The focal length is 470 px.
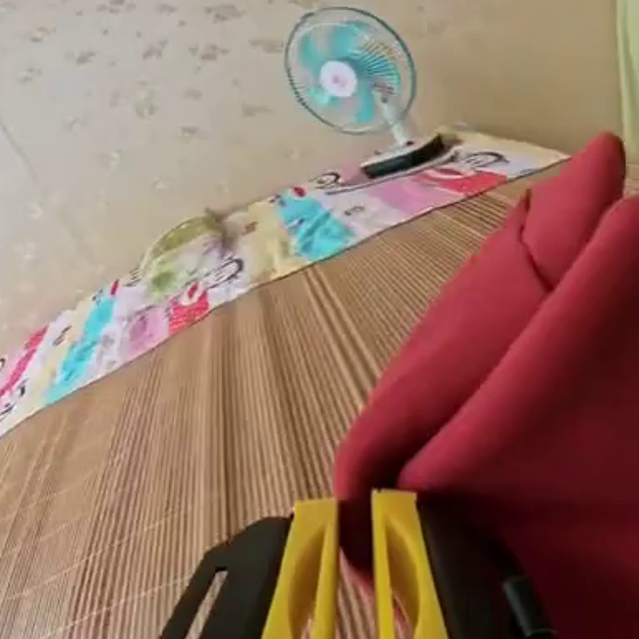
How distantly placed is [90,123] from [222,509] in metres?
1.62

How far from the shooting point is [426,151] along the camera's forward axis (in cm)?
146.8

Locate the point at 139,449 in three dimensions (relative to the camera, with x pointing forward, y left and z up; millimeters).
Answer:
(676, 279, -182)

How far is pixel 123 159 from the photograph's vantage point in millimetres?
1663

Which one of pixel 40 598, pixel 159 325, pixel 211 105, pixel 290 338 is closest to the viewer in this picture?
pixel 40 598

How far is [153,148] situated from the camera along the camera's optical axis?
5.478 feet

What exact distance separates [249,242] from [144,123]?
67.6cm

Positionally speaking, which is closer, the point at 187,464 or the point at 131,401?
the point at 187,464

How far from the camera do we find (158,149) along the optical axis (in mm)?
1674

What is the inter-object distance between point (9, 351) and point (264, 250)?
1301mm

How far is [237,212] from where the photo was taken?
69.23 inches

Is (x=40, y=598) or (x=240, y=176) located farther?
(x=240, y=176)

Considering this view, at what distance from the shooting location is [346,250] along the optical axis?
102.7cm

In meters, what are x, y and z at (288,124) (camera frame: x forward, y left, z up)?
(1.709, 0.112, 0.710)

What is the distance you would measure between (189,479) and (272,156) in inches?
56.03

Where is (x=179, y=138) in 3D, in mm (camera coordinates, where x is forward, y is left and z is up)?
(1672, 485, 673)

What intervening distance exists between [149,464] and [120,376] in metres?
0.40

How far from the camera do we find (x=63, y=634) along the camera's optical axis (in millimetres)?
411

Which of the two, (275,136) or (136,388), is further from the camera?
(275,136)

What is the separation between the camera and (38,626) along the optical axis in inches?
17.28

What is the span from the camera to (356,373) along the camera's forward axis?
0.60 m

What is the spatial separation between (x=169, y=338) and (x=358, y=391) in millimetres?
590

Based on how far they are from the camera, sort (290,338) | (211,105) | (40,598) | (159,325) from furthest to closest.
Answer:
1. (211,105)
2. (159,325)
3. (290,338)
4. (40,598)
